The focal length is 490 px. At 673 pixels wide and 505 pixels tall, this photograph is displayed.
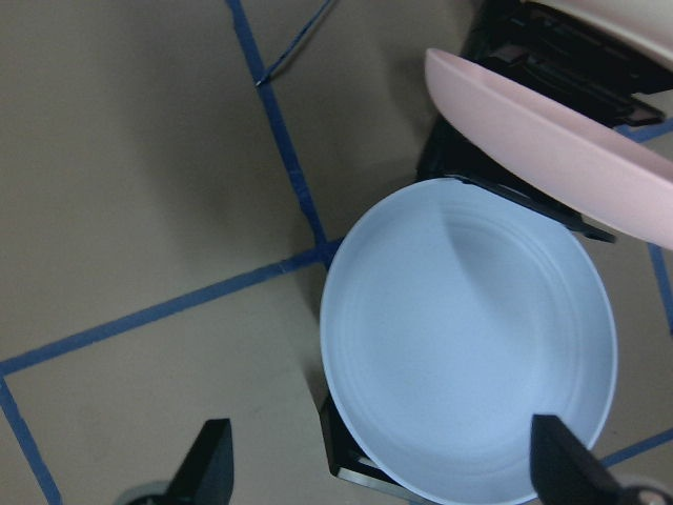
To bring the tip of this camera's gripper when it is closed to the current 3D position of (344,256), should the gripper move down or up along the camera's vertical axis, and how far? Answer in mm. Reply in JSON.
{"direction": "up", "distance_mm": 56}

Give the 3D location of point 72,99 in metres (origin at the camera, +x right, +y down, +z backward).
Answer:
(-0.171, -0.099, -0.311)

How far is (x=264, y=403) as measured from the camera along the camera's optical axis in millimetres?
347

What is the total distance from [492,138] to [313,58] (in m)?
0.164

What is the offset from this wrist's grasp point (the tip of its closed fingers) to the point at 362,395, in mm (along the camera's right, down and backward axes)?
(2, 31, -146)

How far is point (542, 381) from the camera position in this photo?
12.96 inches

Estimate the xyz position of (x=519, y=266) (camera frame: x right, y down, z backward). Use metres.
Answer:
(0.123, 0.008, -0.332)

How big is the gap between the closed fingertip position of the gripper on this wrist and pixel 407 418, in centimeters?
16.8

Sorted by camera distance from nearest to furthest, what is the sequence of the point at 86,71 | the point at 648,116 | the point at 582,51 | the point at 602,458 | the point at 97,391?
the point at 582,51 < the point at 648,116 < the point at 86,71 < the point at 97,391 < the point at 602,458

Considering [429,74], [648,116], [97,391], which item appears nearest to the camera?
[429,74]

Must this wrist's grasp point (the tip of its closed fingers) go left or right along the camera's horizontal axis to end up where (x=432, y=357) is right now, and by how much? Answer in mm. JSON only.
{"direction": "right", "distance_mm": 50}

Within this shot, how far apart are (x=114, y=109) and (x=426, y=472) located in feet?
0.986

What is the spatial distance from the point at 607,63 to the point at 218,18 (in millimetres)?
235

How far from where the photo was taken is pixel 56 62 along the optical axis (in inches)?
12.10

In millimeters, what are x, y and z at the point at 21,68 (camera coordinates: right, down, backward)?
(-200, -117, -305)

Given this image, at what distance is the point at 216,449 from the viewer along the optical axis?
12.9cm

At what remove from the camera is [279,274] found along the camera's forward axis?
1.113 ft

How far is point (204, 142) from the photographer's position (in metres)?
0.325

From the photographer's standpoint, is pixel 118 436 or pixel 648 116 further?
pixel 118 436

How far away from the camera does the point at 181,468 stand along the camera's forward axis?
119mm

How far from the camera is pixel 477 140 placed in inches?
8.71

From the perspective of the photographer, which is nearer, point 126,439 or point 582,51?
point 582,51

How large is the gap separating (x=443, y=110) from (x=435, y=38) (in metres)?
0.133

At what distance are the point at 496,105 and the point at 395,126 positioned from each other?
143mm

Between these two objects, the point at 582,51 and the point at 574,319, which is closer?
the point at 582,51

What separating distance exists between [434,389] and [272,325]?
11.9cm

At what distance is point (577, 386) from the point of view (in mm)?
319
